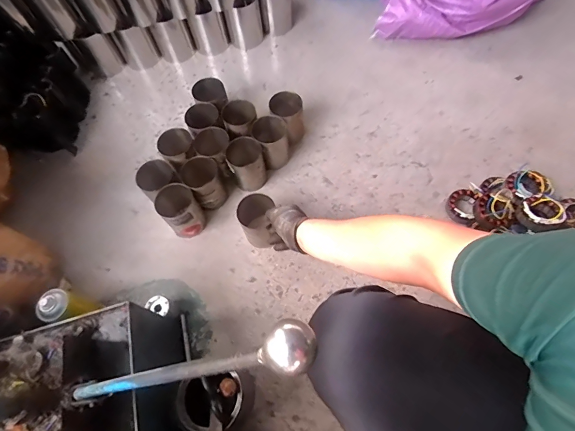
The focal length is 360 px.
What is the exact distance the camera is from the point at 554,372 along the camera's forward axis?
249mm

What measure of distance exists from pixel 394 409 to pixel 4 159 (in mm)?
893

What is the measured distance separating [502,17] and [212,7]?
932 mm

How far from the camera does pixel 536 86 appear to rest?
1083 mm

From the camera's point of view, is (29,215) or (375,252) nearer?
(375,252)

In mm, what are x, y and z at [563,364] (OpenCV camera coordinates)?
(178, 95, 241)

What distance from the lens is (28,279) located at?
83.9cm

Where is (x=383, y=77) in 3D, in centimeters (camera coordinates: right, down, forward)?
(29.5, -42.8, 109.4)

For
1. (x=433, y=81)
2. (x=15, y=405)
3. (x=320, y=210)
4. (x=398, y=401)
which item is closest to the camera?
(x=398, y=401)

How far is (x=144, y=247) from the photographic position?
95.7 cm

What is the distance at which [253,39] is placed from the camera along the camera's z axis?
48.39 inches

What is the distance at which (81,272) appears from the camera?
0.926 metres

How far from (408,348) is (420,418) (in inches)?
2.49

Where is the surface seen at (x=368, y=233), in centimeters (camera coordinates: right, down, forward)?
(11.7, 2.6, 53.0)

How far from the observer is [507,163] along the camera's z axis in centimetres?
98.9

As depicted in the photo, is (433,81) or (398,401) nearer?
(398,401)

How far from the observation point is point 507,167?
98.4 centimetres

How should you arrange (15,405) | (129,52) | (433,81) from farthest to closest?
1. (129,52)
2. (433,81)
3. (15,405)

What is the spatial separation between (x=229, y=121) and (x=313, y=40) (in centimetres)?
50.0

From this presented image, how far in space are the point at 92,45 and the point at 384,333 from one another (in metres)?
1.238

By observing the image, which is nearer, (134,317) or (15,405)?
(15,405)

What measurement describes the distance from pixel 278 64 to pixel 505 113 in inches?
28.68

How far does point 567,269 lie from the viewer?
255mm
